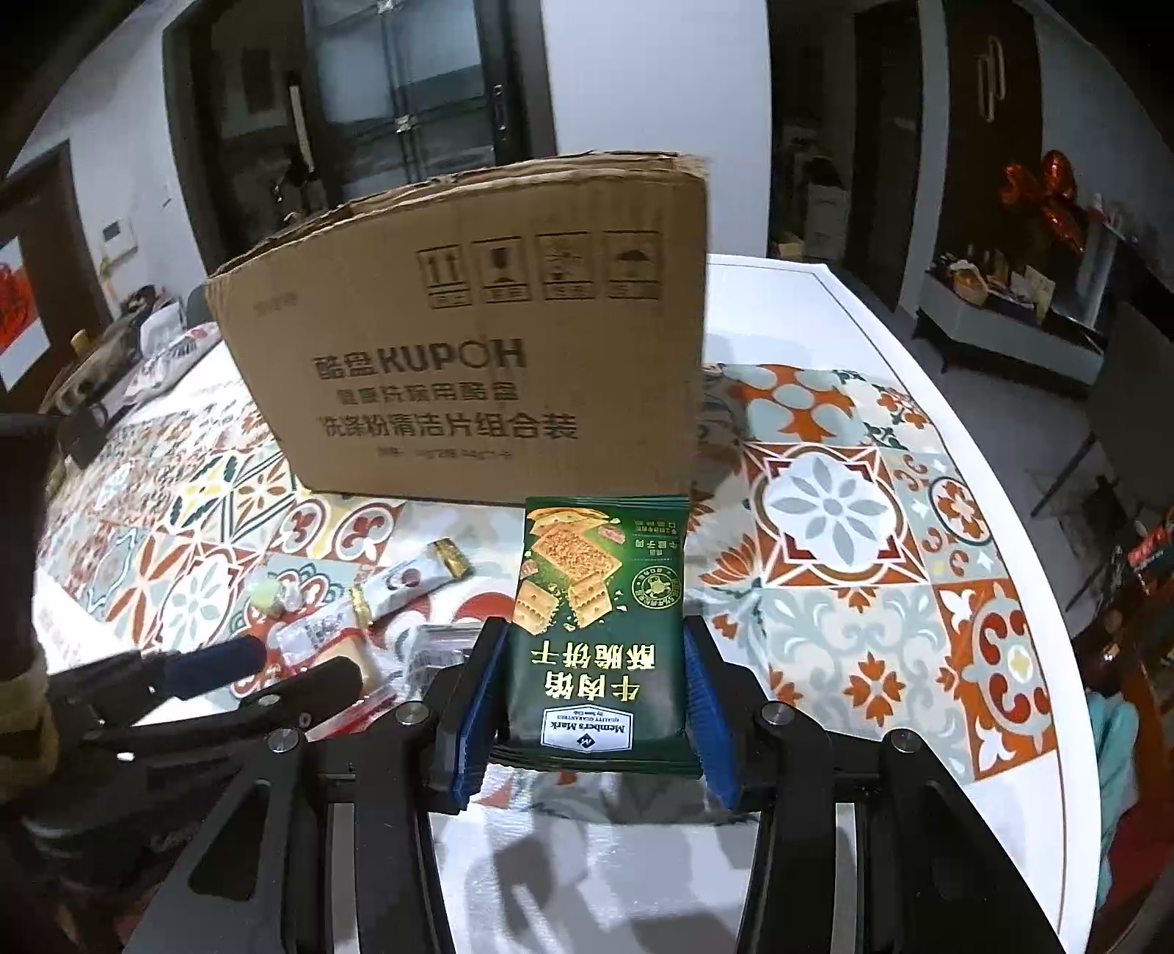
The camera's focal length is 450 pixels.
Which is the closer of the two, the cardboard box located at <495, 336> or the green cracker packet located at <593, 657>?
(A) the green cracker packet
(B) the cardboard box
(A) the green cracker packet
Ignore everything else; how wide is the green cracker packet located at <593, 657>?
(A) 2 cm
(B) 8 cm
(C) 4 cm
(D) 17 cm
(C) 4 cm
